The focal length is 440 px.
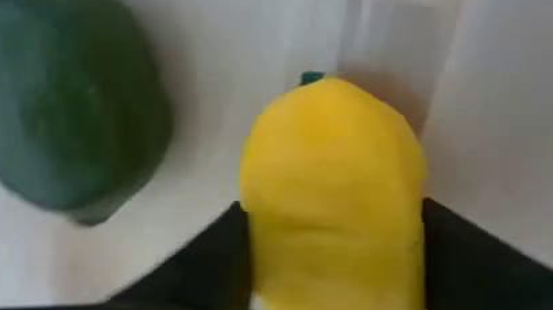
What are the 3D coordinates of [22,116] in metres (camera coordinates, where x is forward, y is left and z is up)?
(0.116, 0.067, 0.010)

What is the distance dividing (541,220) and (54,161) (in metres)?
0.13

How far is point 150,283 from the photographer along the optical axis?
6.6cm

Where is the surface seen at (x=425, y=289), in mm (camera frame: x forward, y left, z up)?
(91, -31, -28)

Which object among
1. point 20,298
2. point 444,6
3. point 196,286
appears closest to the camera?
point 196,286

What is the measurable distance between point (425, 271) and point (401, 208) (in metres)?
0.01

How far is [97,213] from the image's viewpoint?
136 millimetres

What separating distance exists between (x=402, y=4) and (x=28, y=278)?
19.6cm

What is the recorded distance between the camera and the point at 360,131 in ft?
0.29

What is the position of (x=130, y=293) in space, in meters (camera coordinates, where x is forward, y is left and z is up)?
(0.064, 0.021, -0.020)

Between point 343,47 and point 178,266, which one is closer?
point 178,266

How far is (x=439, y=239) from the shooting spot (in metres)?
0.09

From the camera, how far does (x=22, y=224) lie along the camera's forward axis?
19.5 cm

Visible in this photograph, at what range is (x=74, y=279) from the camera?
0.19 metres

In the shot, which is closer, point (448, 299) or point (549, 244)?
point (448, 299)

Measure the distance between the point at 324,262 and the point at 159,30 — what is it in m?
0.10

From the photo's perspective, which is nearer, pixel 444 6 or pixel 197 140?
pixel 444 6

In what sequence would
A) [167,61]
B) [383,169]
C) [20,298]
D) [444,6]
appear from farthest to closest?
[20,298]
[167,61]
[444,6]
[383,169]

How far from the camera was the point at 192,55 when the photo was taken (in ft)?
0.47

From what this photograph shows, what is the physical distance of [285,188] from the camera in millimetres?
92

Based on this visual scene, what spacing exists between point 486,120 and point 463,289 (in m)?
0.06

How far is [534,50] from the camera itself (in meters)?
0.11

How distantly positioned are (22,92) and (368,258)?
0.10 m
